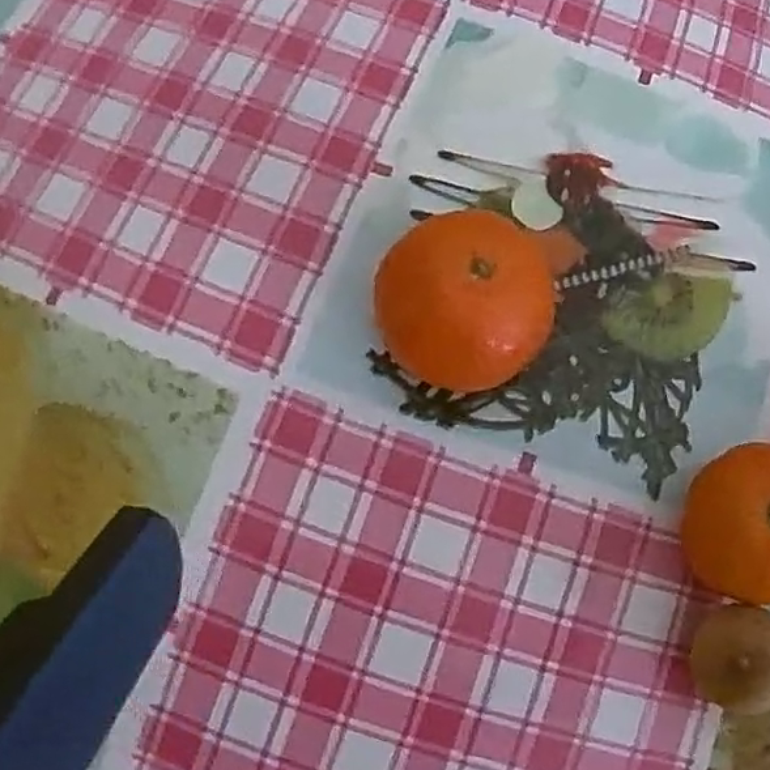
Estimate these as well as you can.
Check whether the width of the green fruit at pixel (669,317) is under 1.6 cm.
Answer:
No
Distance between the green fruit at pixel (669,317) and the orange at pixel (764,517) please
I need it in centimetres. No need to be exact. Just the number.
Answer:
6
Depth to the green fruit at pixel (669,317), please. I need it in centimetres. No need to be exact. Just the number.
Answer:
21
